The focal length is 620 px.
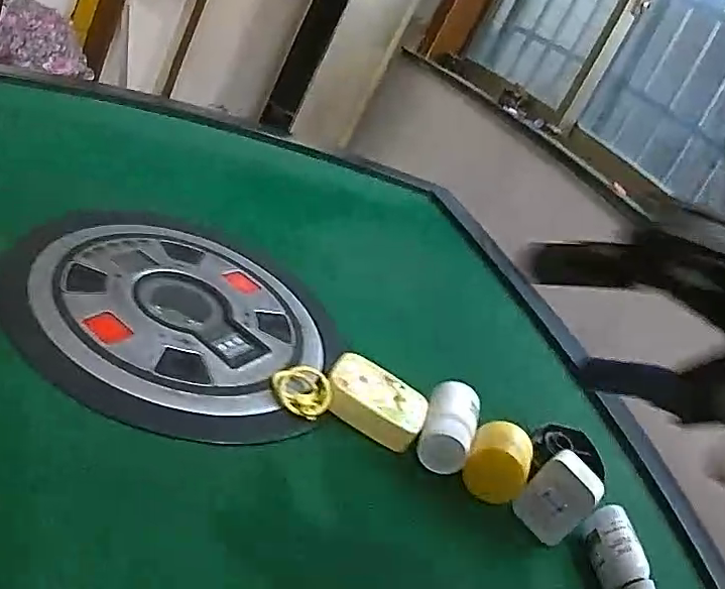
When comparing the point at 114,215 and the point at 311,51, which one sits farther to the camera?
the point at 311,51

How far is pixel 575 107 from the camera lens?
5.397ft

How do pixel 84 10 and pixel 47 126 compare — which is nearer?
pixel 47 126

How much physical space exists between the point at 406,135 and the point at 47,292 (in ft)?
6.152

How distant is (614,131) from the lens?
5.256 feet

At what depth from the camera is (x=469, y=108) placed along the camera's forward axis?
6.120ft

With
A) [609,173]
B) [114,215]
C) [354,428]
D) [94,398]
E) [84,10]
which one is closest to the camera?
[94,398]

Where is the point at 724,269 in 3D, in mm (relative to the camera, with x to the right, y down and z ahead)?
(128, -15, 193)

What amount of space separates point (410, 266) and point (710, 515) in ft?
2.832

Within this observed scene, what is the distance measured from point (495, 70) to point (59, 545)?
2159 mm

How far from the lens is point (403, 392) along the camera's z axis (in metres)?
0.378

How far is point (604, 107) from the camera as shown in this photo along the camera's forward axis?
1.636 meters

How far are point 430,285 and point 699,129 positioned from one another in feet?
4.023

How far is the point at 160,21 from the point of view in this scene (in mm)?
2009

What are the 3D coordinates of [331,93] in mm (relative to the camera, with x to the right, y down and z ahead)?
(-86, -683, 2023)

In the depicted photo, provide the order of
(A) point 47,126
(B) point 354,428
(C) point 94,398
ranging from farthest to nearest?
(A) point 47,126 → (B) point 354,428 → (C) point 94,398

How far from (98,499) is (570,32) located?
2.051 meters

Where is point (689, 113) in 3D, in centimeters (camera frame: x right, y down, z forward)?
(86.5, -50.8, 142.9)

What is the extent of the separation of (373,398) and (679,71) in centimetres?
155.8

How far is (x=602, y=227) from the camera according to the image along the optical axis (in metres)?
1.401

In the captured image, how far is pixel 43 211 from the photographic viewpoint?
0.400 m

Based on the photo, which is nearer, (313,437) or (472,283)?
(313,437)

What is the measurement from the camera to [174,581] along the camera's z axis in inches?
8.62
